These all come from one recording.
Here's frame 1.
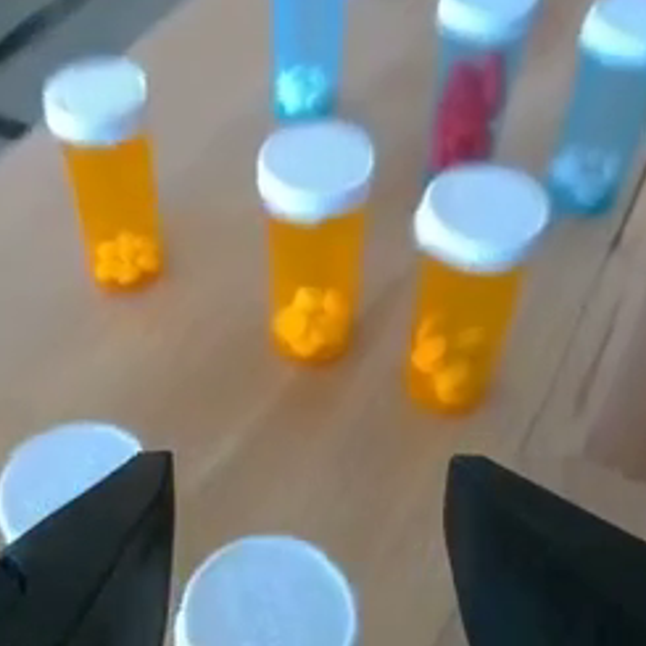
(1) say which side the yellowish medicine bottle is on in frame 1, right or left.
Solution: right
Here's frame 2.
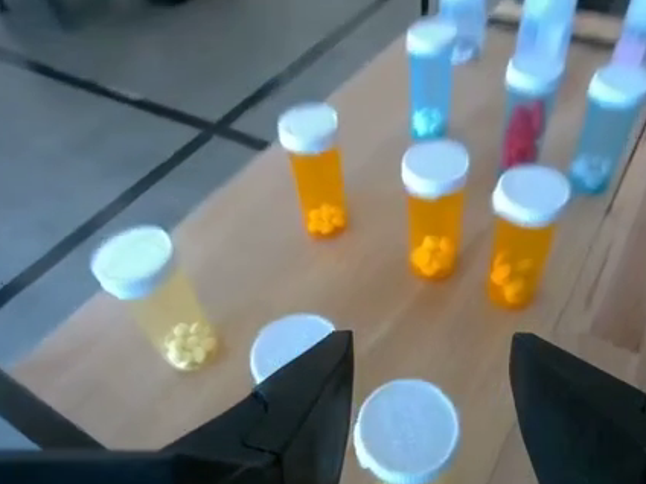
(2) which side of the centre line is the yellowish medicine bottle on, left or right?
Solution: right
